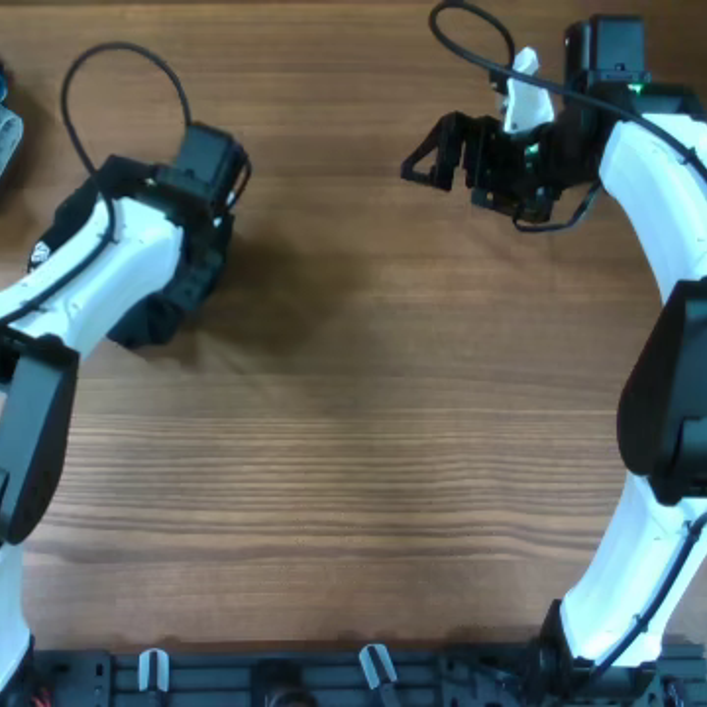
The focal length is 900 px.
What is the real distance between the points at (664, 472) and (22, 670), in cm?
49.1
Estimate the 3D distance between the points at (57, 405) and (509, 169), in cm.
49.0
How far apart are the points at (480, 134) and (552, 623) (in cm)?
41.9
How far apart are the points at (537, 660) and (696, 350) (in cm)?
32.8
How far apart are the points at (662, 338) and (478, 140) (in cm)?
33.3
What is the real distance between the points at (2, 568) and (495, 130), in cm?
55.4
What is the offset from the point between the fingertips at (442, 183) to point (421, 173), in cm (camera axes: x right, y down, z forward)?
-3.3, 0.2, -5.8
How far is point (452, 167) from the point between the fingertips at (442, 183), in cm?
9.3
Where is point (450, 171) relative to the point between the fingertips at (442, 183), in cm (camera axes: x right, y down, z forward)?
-1.4, 0.7, -9.3
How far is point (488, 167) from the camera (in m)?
0.79
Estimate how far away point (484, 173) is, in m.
0.79
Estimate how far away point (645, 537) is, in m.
0.58
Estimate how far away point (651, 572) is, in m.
0.60
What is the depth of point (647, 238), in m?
0.60
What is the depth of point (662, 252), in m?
0.57
